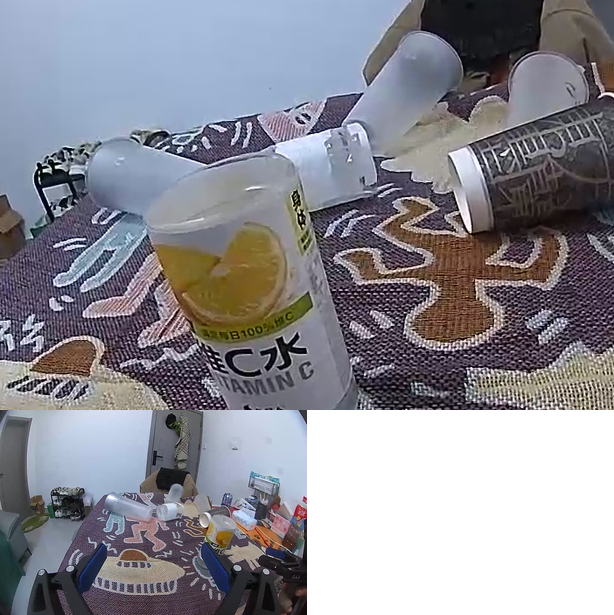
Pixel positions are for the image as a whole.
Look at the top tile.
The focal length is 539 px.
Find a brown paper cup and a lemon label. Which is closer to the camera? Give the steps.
Brown paper cup: at (553, 174), depth ≈ 33.3 cm
Lemon label: at (255, 314), depth ≈ 19.8 cm
Compare the depths: 19.8 < 33.3
Closer: lemon label
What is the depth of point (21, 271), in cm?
49.2
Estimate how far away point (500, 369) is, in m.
0.261
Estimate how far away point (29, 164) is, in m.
2.377
